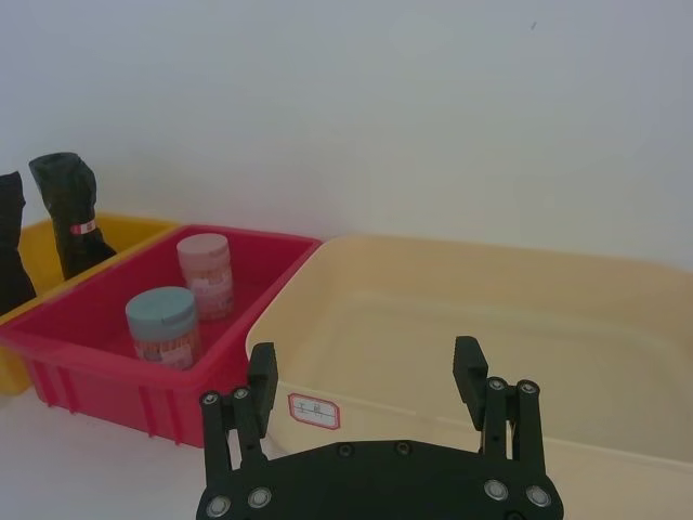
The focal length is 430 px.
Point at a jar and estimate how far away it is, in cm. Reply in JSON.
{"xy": [162, 314], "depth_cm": 30.6}
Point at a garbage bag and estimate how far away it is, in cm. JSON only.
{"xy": [66, 181], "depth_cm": 41.4}
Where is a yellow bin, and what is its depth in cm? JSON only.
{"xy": [128, 233], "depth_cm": 52.4}
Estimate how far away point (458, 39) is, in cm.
37.1
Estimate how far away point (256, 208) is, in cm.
49.4
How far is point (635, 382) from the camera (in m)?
0.357
